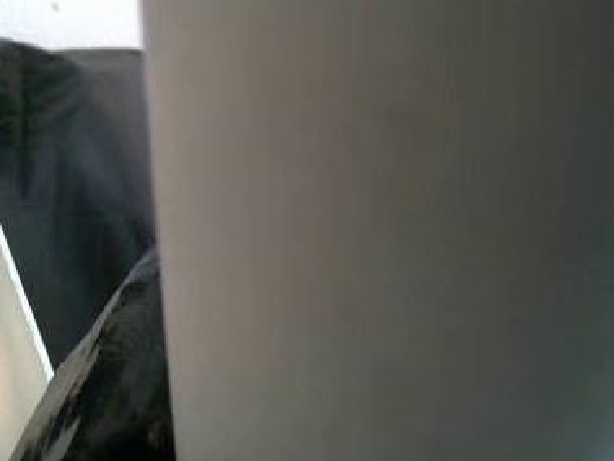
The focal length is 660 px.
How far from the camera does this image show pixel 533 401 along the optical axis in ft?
0.19

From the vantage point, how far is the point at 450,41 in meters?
0.05

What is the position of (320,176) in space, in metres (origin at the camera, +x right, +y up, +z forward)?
(0.001, 0.004, 0.053)

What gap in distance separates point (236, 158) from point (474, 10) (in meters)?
0.02

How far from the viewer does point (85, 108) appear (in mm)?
346

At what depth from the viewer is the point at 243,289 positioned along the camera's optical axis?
5.9 cm

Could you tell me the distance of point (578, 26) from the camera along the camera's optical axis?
0.148 ft

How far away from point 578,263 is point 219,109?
1.24 inches

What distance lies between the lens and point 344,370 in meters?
0.06

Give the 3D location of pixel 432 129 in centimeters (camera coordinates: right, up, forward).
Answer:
(1.0, 0.8, 5.0)

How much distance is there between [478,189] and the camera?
0.169ft

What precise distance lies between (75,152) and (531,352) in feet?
0.94

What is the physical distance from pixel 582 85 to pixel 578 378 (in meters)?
0.03

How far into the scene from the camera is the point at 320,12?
0.159ft

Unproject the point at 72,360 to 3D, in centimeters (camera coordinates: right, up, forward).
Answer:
(-2.4, -1.3, 6.9)

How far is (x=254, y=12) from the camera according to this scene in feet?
0.16
